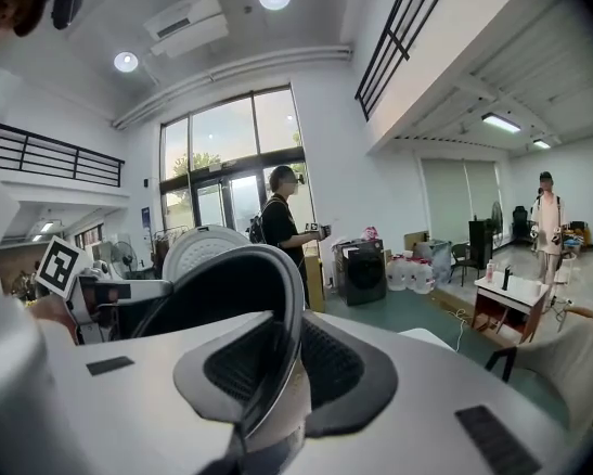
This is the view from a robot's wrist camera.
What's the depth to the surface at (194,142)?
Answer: Estimated at 317.9 cm.
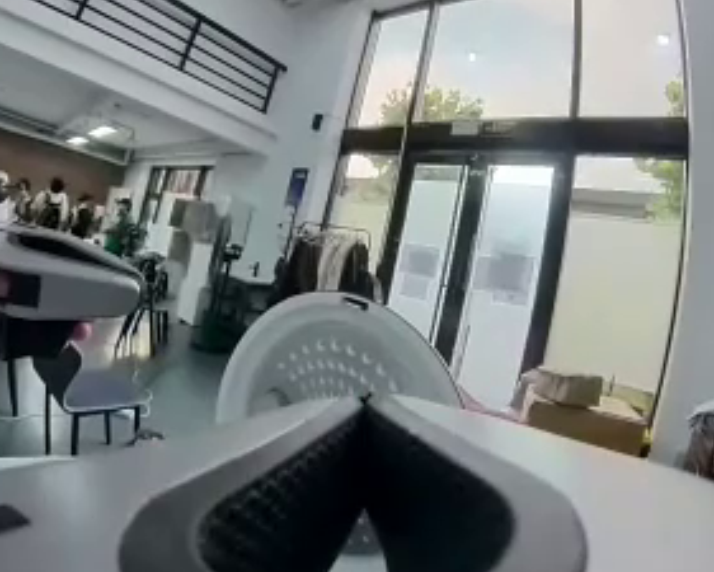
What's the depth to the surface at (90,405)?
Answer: Estimated at 146.3 cm.
